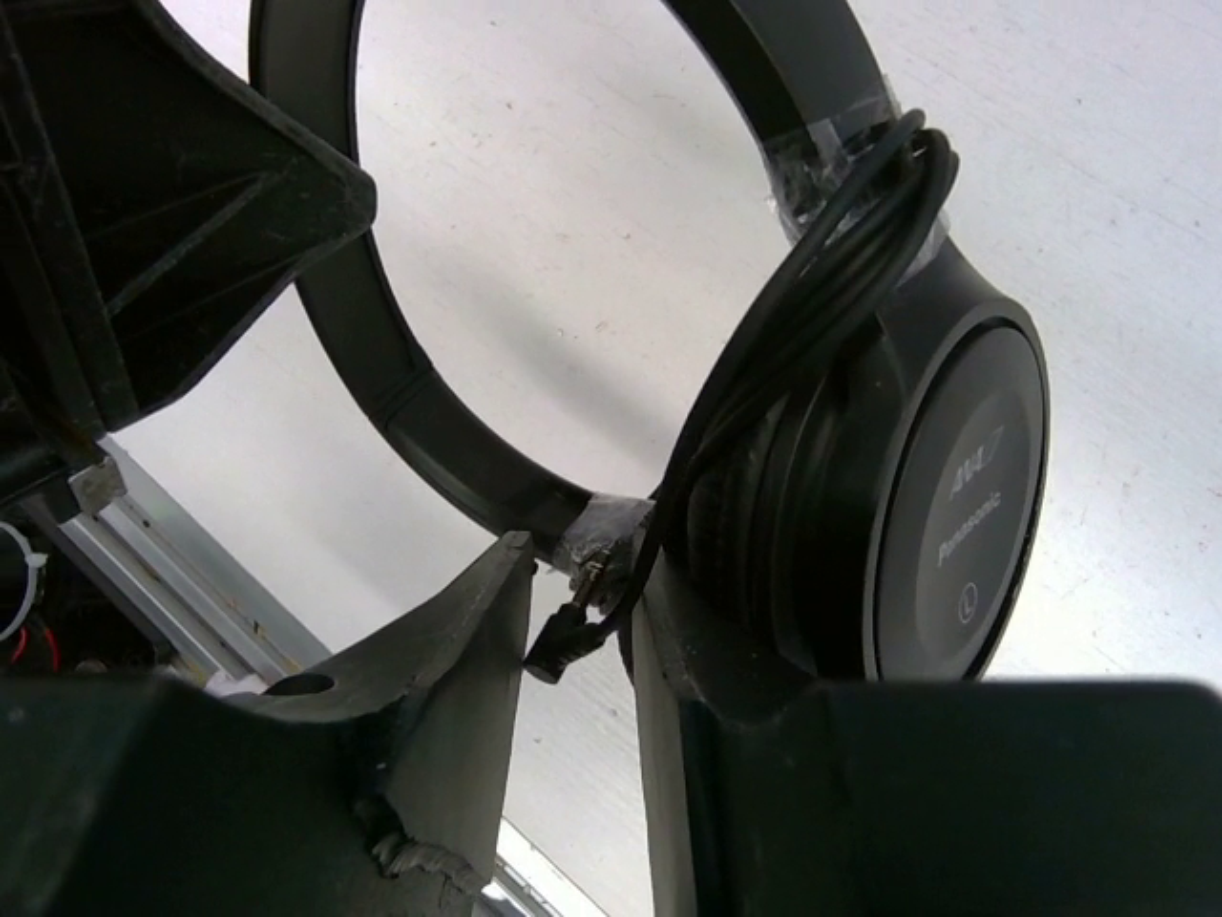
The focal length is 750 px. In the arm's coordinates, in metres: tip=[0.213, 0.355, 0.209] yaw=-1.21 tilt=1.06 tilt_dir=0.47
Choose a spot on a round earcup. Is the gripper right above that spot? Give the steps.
Round earcup: at (955, 495)
Where the gripper would land: (678, 574)
Error right in the picture ≈ 0.070 m
Error up in the picture ≈ 0.009 m
Picture right, in the arm's axes = (cos(yaw), sin(yaw)) = (cos(-1.21), sin(-1.21)) = (0.353, -0.936)
Picture up, in the arm's axes = (-sin(yaw), cos(yaw)) = (0.936, 0.353)
Move = error right · picture right + error up · picture up = 0.070 · (0.353, -0.936) + 0.009 · (0.936, 0.353) = (0.033, -0.062) m
Goal = tip + move = (0.213, 0.355) + (0.033, -0.062) = (0.246, 0.293) m
Distance to move = √(0.033² + (-0.062)²) = 0.070 m
Lined up (within 0.02 m)? 0.070 ≥ 0.02, so no
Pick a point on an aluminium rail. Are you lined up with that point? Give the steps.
Aluminium rail: at (182, 564)
Where the gripper would land: (678, 574)
Error right in the picture ≈ -0.260 m
Error up in the picture ≈ 0.004 m
Picture right, in the arm's axes = (cos(yaw), sin(yaw)) = (cos(-1.21), sin(-1.21)) = (0.353, -0.936)
Picture up, in the arm's axes = (-sin(yaw), cos(yaw)) = (0.936, 0.353)
Move = error right · picture right + error up · picture up = -0.260 · (0.353, -0.936) + 0.004 · (0.936, 0.353) = (-0.088, 0.245) m
Goal = tip + move = (0.213, 0.355) + (-0.088, 0.245) = (0.125, 0.600) m
Distance to move = √((-0.088)² + 0.245²) = 0.260 m
Lined up (within 0.02 m)? 0.260 ≥ 0.02, so no
